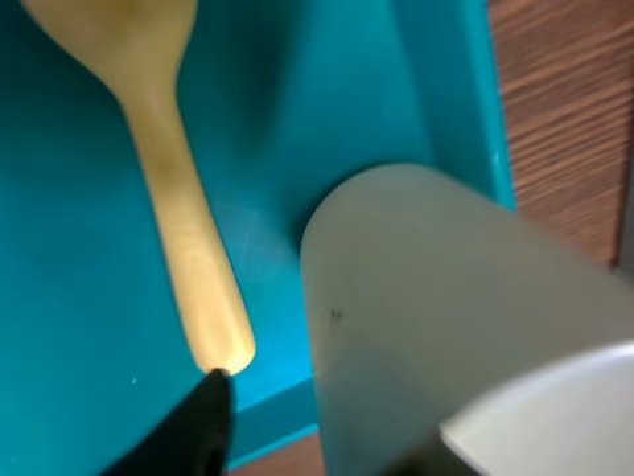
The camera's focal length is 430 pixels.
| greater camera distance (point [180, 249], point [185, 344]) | point [185, 344] |
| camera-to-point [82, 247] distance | 0.13 m |
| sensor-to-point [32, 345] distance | 0.14 m |
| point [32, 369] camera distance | 0.15 m |
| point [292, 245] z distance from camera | 0.14 m |
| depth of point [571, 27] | 0.12 m |
